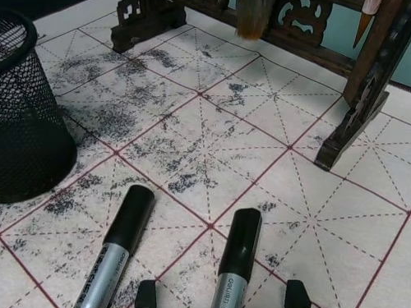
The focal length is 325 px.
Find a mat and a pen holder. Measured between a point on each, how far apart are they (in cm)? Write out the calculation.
Mat: at (339, 195), depth ≈ 23.8 cm
Pen holder: at (2, 114), depth ≈ 18.2 cm
Gap in the image plane ≈ 21.9 cm
Depth gap = 23.8 − 18.2 = 5.6 cm
Total distance = √(gap in the image plane² + depth gap²) = √(21.9² + 5.6²) = 22.6 cm
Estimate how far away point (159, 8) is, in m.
0.358
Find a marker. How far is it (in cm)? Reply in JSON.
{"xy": [233, 255], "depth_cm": 18.8}
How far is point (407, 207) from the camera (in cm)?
23.2
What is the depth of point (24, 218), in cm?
22.0
